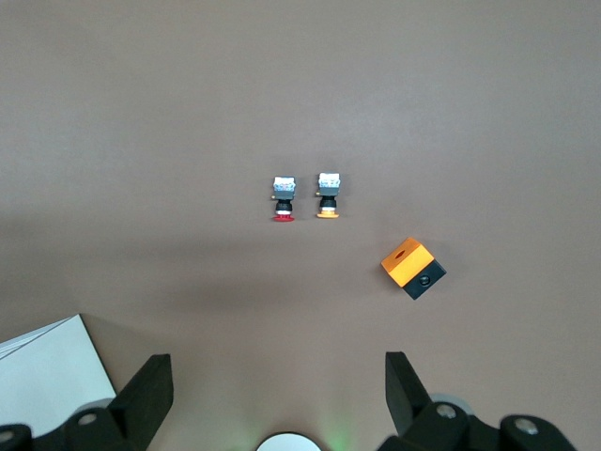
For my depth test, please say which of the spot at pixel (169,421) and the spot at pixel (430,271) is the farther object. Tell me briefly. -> The spot at pixel (169,421) lies farther out.
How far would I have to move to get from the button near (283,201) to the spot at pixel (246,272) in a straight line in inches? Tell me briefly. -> roughly 6.1 in
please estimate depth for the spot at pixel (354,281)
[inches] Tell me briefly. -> Close to 26.6 in.
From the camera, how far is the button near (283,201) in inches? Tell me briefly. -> Looks like 25.2 in.
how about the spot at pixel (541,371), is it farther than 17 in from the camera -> Yes
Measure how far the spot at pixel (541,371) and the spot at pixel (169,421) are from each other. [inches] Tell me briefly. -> Around 29.1 in.
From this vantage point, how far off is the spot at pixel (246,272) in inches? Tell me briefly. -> 26.8 in from the camera.
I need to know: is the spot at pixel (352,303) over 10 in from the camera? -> Yes
